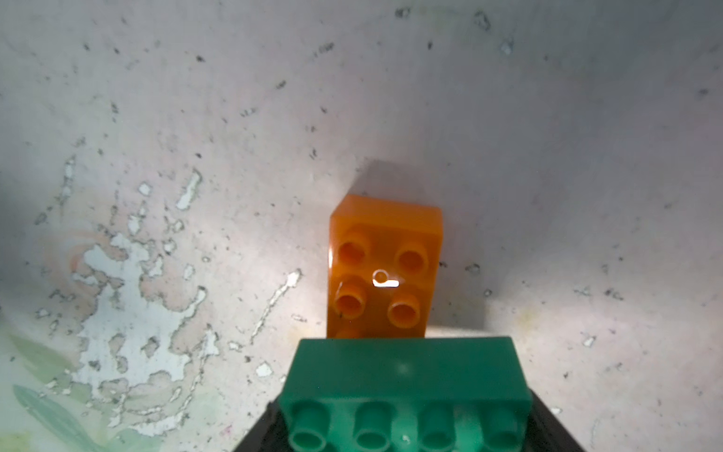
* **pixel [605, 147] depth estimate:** 8.6 cm
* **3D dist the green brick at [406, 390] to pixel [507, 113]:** 7.6 cm
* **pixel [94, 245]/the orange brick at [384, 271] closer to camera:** the orange brick at [384, 271]
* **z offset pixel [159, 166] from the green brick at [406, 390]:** 4.5 cm
